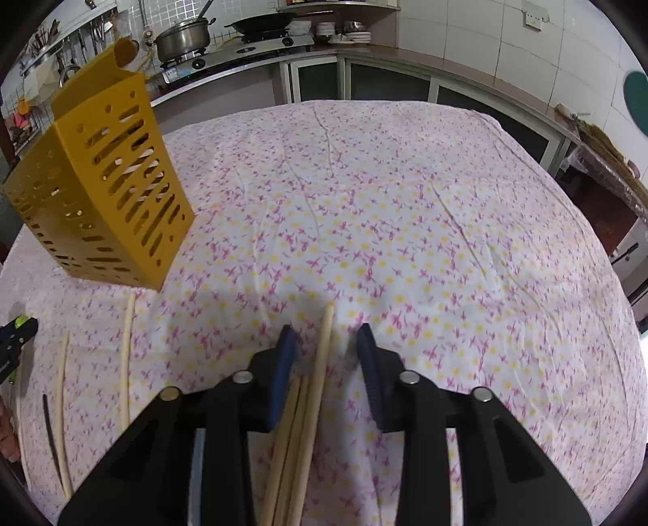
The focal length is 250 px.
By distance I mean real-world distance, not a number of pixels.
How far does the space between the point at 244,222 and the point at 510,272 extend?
0.649 ft

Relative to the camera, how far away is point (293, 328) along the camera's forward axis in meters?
0.129

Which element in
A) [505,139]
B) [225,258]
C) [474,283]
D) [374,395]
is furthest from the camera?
[505,139]

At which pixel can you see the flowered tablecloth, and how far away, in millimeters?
(404, 227), 167 millimeters

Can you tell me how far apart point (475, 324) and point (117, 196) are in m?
0.218

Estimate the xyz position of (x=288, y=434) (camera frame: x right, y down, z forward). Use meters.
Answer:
(-0.017, 0.079, 0.097)

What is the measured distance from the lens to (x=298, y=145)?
23.9cm

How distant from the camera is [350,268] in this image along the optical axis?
5.87 inches

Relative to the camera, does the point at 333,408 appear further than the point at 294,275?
No

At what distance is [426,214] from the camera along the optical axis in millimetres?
174

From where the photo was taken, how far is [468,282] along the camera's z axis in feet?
0.455

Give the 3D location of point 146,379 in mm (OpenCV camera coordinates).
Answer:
(-107, 69, 110)

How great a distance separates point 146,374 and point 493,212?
283mm

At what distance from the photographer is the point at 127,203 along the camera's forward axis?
0.359 ft

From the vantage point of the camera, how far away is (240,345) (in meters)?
0.125

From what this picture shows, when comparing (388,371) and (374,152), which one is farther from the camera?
(374,152)

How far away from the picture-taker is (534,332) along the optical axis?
0.114 metres

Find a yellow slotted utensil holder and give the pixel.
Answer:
(109, 190)

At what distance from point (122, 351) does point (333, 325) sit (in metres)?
0.141
